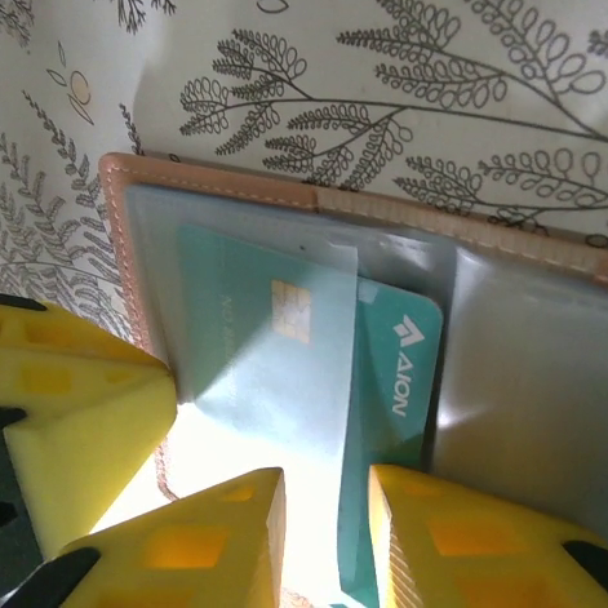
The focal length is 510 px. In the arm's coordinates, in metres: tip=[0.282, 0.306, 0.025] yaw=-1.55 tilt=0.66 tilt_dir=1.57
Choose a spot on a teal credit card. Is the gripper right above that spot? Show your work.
Teal credit card: pixel (395, 376)
Where the gripper would land: (345, 474)
Gap right in the picture ≈ 0.010 m
Gap up in the picture ≈ 0.026 m
Picture right, in the arm's axes = (cos(yaw), sin(yaw)) = (cos(-1.55), sin(-1.55)) = (0.021, -1.000)
Picture up, in the arm's axes = (-sin(yaw), cos(yaw)) = (1.000, 0.021)
Move = gap right · picture right + gap up · picture up = 0.010 · (0.021, -1.000) + 0.026 · (1.000, 0.021) = (0.026, -0.009) m
Goal = tip + move = (0.282, 0.306) + (0.026, -0.009) = (0.308, 0.297) m
Distance to move = √(0.026² + (-0.009)²) = 0.028 m
Lined up (within 0.02 m)? 0.028 ≥ 0.02, so no
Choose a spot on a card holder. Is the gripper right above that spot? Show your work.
Card holder: pixel (591, 427)
Where the gripper would land: (345, 474)
Gap right in the picture ≈ 0.038 m
Gap up in the picture ≈ 0.027 m
Picture right, in the arm's axes = (cos(yaw), sin(yaw)) = (cos(-1.55), sin(-1.55)) = (0.021, -1.000)
Picture up, in the arm's axes = (-sin(yaw), cos(yaw)) = (1.000, 0.021)
Move = gap right · picture right + gap up · picture up = 0.038 · (0.021, -1.000) + 0.027 · (1.000, 0.021) = (0.028, -0.037) m
Goal = tip + move = (0.282, 0.306) + (0.028, -0.037) = (0.310, 0.269) m
Distance to move = √(0.028² + (-0.037)²) = 0.046 m
Lined up (within 0.02 m)? 0.046 ≥ 0.02, so no
